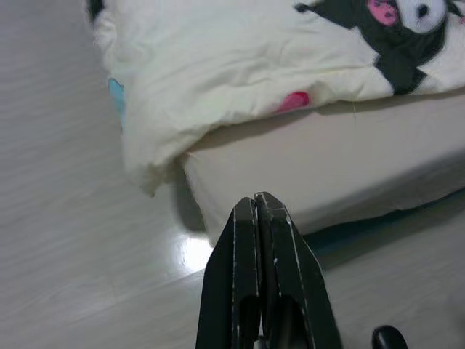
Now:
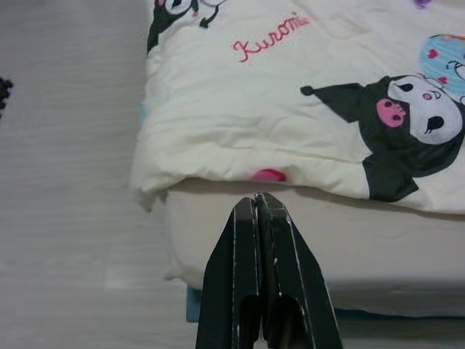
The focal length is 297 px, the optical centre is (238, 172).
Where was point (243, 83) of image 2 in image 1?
[233, 18]
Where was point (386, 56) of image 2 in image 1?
out of view
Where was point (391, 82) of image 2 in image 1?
out of view
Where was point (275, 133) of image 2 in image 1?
[282, 56]
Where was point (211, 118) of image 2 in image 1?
[216, 57]
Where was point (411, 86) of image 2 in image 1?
out of view
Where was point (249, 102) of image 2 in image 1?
[248, 33]
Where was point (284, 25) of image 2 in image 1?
out of view
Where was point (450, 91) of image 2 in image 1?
out of view
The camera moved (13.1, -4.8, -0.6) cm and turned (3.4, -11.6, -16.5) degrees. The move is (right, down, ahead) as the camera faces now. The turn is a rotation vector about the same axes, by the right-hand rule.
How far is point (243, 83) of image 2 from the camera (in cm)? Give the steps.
Match in image 1: (233, 18)
Lens distortion: small
With the camera's turn undone = (233, 18) rotated by (-3.4, 11.6, 16.5) degrees = (334, 49)
Disparity in x = 334 − 243 = 91 px
Pixels from centre = 334 − 238 = 96 px
Depth = (focal length × move right − pixels from centre × move ahead) ÷ disparity = (297 × 13.1 − 96 × (-0.6)) ÷ 91 = (3890.7 − (-57.6)) ÷ 91 = 3948.3 ÷ 91 = 43.4 cm
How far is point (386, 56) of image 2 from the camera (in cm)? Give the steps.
Match in image 1: out of view, so can't triangulate
Estimated depth ≈ 43.4 cm
